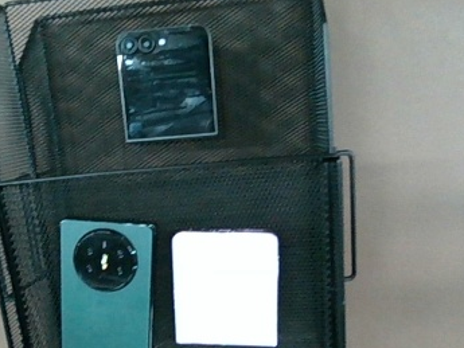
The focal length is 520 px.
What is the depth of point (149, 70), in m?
0.396
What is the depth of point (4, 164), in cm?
39.6
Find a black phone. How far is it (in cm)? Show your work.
Pixel: (166, 66)
Edge pixels: (162, 29), (172, 139)
Apparent size = sqrt((172 - 162)^2 + (139 - 29)^2) = 110 px
Physical size: about 8.1 cm
Depth = focal length * physical size / apparent size = 520 * 8.1 / 110 = 38.3 cm
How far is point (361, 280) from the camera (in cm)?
50.1
